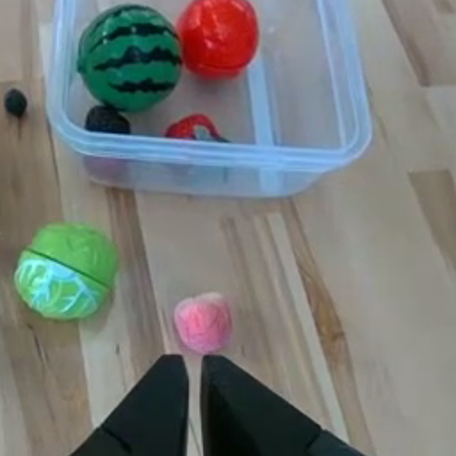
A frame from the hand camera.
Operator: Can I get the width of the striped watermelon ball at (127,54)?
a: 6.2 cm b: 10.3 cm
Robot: a
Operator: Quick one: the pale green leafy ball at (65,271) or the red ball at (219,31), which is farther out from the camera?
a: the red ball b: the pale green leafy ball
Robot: a
